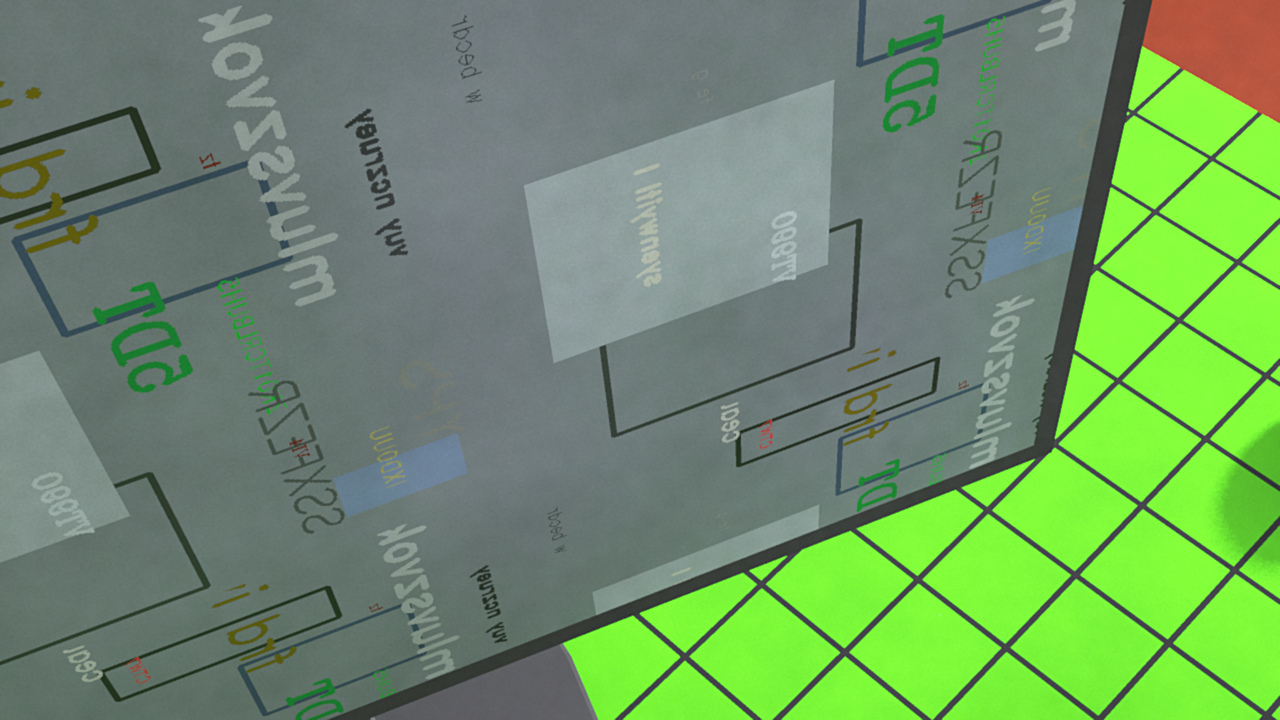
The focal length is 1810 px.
Question: distance camera the surface at (1200, 167)
Answer: The distance from the camera to the surface at (1200, 167) comes out to 0.905 meters.

Question: I'd like the distance from the camera to the surface at (585, 167).
Answer: The estimated depth of the surface at (585, 167) from the camera is 0.434 meters.

Question: Check whether the distance from the camera to the surface at (869, 525) is below 1 meter. True or false?
Answer: True

Question: Checking: how far is the surface at (25, 262) from my camera right now?
Answer: The surface at (25, 262) lies at roughly 0.389 meters from the camera.

Question: What's the straight distance from the surface at (1200, 167) over to the surface at (869, 525)?
Answer: Taking depth into account, the surface at (1200, 167) and the surface at (869, 525) are 0.270 meters apart.

Question: Estimate the distance between the camera and the surface at (998, 658).
Answer: The distance between the lens and the surface at (998, 658) is 0.753 meters.

Question: Camera distance of the surface at (390, 691)?
Answer: The estimated depth of the surface at (390, 691) from the camera is 0.589 meters.

